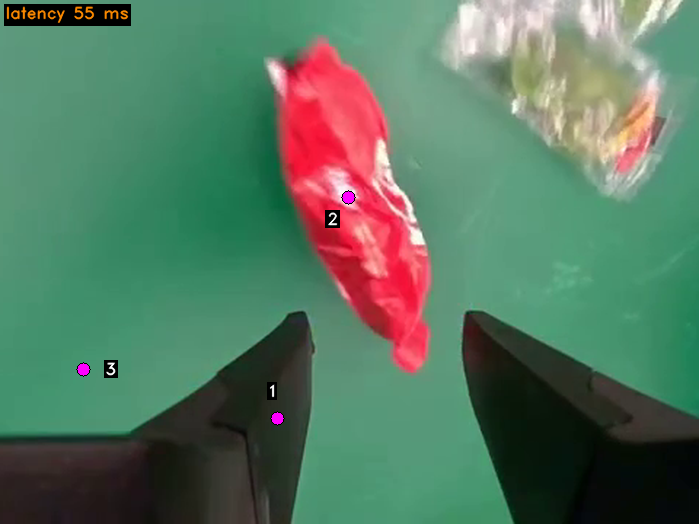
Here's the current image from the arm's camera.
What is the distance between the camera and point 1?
Estimated at 7.1 centimeters.
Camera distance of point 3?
Somewhere near 13.9 centimeters.
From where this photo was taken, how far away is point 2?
The depth is 11.3 centimeters.
